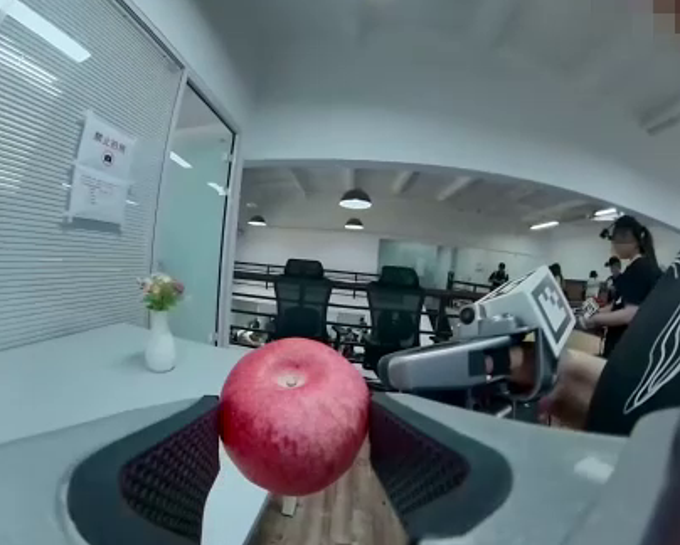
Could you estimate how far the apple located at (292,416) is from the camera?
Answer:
Around 0.08 meters.
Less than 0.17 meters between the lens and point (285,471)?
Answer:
Yes
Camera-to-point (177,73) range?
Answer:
Point (177,73) sits about 1.19 meters away.
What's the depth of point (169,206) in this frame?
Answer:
The camera is 1.44 meters from point (169,206).
